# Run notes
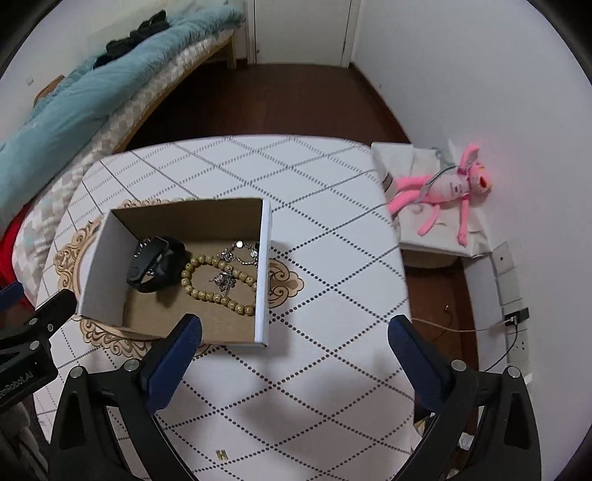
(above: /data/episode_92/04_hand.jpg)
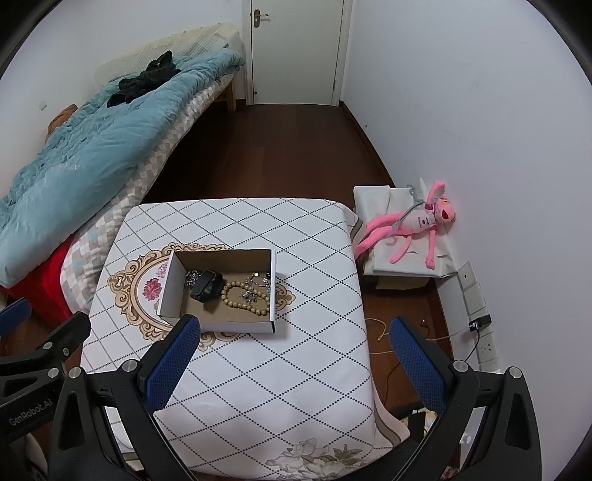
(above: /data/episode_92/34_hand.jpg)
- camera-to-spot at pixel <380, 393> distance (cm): 64.0
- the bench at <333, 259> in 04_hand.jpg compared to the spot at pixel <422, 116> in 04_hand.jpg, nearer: bench at <333, 259> in 04_hand.jpg
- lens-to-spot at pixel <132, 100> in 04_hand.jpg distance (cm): 43.0
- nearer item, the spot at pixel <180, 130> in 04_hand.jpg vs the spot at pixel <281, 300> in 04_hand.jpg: spot at pixel <281, 300> in 04_hand.jpg
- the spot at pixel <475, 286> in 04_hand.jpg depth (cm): 56.1
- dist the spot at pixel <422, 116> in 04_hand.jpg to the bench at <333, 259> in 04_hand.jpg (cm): 96.4
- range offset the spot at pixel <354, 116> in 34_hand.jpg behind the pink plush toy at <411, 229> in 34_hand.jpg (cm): 85.7
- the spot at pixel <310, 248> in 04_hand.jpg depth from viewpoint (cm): 24.6
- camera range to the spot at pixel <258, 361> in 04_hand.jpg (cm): 19.2
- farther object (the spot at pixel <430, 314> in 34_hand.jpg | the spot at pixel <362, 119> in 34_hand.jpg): spot at pixel <362, 119> in 34_hand.jpg
